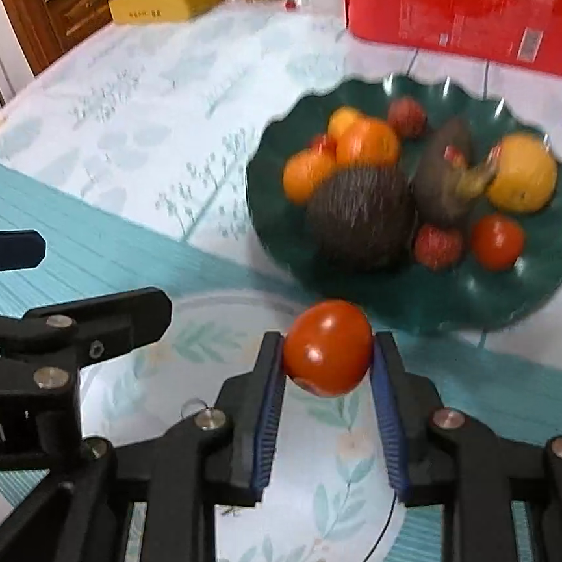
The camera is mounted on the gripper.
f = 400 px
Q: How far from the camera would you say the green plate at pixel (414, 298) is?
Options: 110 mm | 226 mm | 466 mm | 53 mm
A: 226 mm
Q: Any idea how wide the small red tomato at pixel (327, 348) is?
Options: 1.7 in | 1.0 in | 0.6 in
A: 1.0 in
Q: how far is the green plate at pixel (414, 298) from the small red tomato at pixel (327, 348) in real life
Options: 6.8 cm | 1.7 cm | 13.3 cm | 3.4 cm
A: 13.3 cm
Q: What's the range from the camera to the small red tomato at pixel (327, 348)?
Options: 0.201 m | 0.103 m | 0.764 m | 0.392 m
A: 0.103 m
